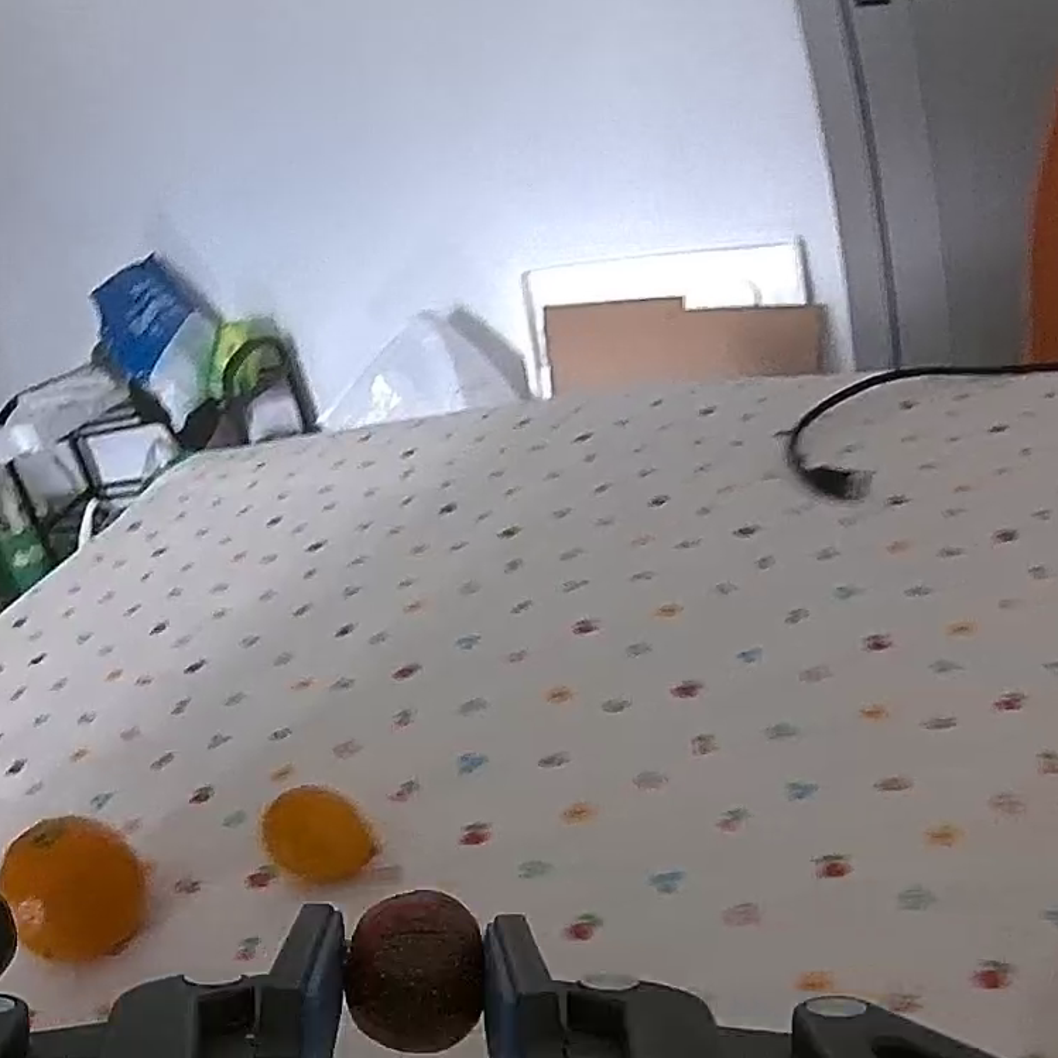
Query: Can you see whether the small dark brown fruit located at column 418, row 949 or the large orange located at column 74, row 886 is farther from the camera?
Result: large orange
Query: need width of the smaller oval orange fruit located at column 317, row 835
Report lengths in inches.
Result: 0.9
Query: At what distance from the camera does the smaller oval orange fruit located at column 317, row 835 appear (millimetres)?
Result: 255
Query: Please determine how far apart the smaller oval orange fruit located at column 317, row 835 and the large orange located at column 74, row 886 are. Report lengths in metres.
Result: 0.062
